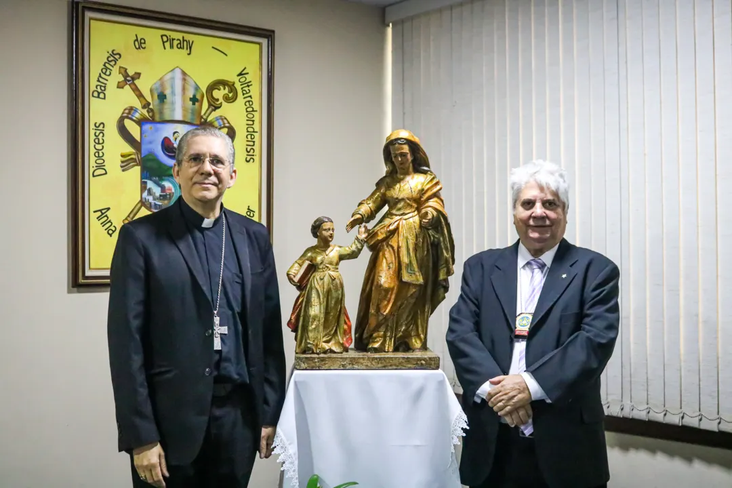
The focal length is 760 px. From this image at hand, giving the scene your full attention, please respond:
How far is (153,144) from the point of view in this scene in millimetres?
3709

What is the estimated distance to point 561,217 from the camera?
238cm

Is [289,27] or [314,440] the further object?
[289,27]

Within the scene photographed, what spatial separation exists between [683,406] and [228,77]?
8.64ft

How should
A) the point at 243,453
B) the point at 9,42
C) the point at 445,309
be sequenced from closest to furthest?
the point at 243,453 → the point at 9,42 → the point at 445,309

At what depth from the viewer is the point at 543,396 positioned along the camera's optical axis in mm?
2211

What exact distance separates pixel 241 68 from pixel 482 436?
242 centimetres

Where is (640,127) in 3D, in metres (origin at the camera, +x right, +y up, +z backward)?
(1.18, 0.50, -3.27)

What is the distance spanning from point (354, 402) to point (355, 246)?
0.55 meters

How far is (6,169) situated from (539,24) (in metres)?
2.56

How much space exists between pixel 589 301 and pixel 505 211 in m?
1.56

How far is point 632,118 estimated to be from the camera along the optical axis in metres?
3.30

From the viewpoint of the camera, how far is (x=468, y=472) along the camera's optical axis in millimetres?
2361

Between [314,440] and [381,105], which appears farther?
[381,105]

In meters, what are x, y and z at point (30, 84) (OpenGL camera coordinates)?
(-1.51, 0.72, -3.44)

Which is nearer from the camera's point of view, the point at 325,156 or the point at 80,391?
the point at 80,391

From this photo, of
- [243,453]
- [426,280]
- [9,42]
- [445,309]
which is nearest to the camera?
[243,453]

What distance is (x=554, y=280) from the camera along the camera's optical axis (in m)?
2.32

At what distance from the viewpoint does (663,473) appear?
3229mm

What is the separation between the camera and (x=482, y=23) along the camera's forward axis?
13.0ft

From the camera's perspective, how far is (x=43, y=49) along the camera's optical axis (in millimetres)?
3463

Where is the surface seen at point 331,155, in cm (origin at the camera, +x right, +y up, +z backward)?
(-19, 49, -425)

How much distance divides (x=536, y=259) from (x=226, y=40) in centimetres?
224
